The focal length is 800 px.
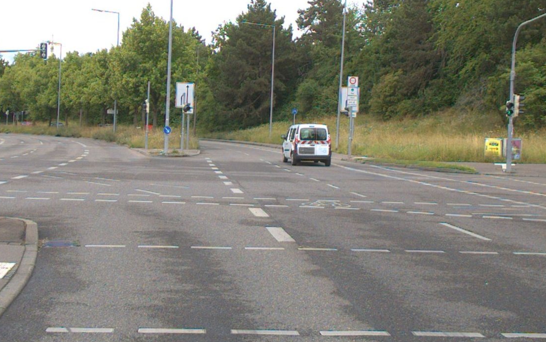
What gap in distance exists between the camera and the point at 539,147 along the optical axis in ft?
131

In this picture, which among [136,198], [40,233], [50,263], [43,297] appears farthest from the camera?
[136,198]

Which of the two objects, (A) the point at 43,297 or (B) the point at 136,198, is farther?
(B) the point at 136,198

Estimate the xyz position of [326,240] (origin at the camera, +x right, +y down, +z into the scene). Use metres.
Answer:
(0.72, 0.91, 11.08)

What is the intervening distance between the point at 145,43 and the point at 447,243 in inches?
2090

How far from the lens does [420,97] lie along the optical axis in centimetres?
6959

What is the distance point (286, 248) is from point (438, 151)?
1261 inches

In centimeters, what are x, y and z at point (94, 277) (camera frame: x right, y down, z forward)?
(-180, 103, 796)

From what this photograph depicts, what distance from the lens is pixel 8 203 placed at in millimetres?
14795

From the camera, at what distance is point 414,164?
120ft

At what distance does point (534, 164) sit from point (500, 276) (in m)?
30.6

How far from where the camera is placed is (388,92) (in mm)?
72307

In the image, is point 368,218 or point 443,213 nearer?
point 368,218

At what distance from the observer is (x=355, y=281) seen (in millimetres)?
8219

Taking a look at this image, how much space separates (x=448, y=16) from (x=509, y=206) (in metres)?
48.3

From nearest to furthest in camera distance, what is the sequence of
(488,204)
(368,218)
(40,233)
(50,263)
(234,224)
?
1. (50,263)
2. (40,233)
3. (234,224)
4. (368,218)
5. (488,204)

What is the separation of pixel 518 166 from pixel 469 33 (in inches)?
1178

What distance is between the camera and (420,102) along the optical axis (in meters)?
69.9

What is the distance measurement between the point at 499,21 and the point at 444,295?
50.5 m

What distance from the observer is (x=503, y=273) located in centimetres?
894

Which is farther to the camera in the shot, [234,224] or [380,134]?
[380,134]

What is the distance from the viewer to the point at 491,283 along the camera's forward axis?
835cm

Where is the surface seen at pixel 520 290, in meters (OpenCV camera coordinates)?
(2.39, 1.10, 8.02)
